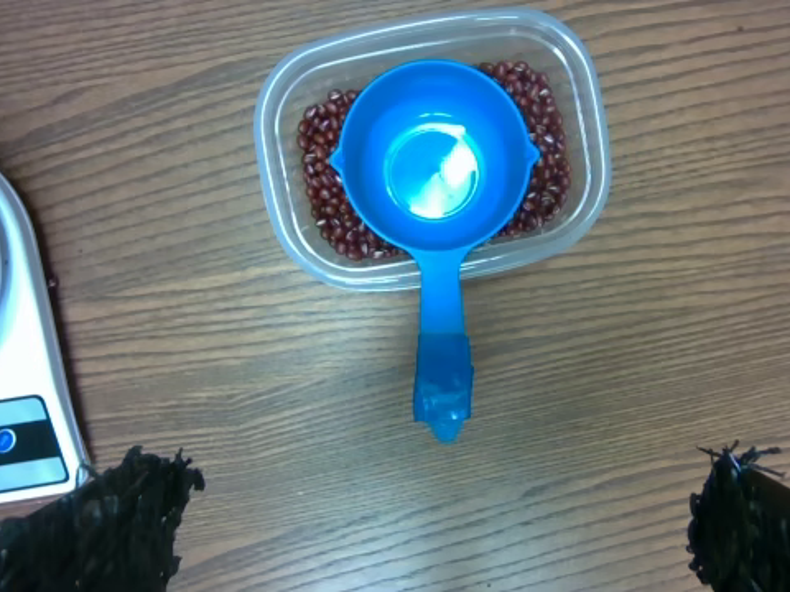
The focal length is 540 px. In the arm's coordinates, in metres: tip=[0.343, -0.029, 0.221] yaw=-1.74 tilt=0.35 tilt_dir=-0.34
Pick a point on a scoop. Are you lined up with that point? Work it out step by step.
Scoop: at (435, 157)
Spot straight below the gripper: (427, 342)
Gap right in the picture ≈ 0.004 m
Gap up in the picture ≈ 0.090 m
Picture right, in the arm's axes = (cos(yaw), sin(yaw)) = (cos(-1.74), sin(-1.74)) = (-0.168, -0.986)
Picture up, in the arm's axes = (-sin(yaw), cos(yaw)) = (0.986, -0.168)
Move = gap right · picture right + gap up · picture up = 0.004 · (-0.168, -0.986) + 0.090 · (0.986, -0.168) = (0.088, -0.019) m
Target = tip + move = (0.343, -0.029) + (0.088, -0.019) = (0.431, -0.048) m
Length of the move = √(0.088² + (-0.019)²) = 0.090 m
Lined up (within 0.02 m)? 0.090 ≥ 0.02, so no
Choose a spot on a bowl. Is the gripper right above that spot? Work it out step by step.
Bowl: at (481, 35)
Spot straight below the gripper: (427, 342)
Gap right in the picture ≈ 0.024 m
Gap up in the picture ≈ 0.140 m
Picture right, in the arm's axes = (cos(yaw), sin(yaw)) = (cos(-1.74), sin(-1.74)) = (-0.168, -0.986)
Picture up, in the arm's axes = (-sin(yaw), cos(yaw)) = (0.986, -0.168)
Move = gap right · picture right + gap up · picture up = 0.024 · (-0.168, -0.986) + 0.140 · (0.986, -0.168) = (0.134, -0.047) m
Target = tip + move = (0.343, -0.029) + (0.134, -0.047) = (0.477, -0.076) m
Length of the move = √(0.134² + (-0.047)²) = 0.142 m
Lined up (within 0.02 m)? 0.142 ≥ 0.02, so no
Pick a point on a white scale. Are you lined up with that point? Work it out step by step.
White scale: at (2, 436)
Spot straight below the gripper: (427, 342)
Gap right in the picture ≈ -0.239 m
Gap up in the picture ≈ -0.064 m
Picture right, in the arm's axes = (cos(yaw), sin(yaw)) = (cos(-1.74), sin(-1.74)) = (-0.168, -0.986)
Picture up, in the arm's axes = (-sin(yaw), cos(yaw)) = (0.986, -0.168)
Move = gap right · picture right + gap up · picture up = -0.239 · (-0.168, -0.986) + (-0.064) · (0.986, -0.168) = (-0.023, 0.246) m
Target = tip + move = (0.343, -0.029) + (-0.023, 0.246) = (0.320, 0.217) m
Length of the move = √((-0.023)² + 0.246²) = 0.247 m
Lined up (within 0.02 m)? 0.247 ≥ 0.02, so no
